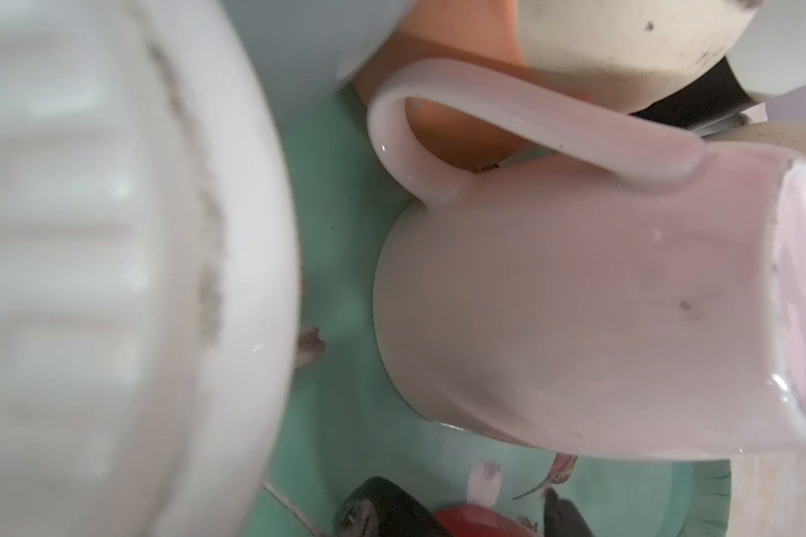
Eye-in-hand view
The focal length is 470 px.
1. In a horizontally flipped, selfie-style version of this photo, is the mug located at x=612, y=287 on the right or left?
left
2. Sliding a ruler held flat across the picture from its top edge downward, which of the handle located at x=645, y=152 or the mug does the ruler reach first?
the handle
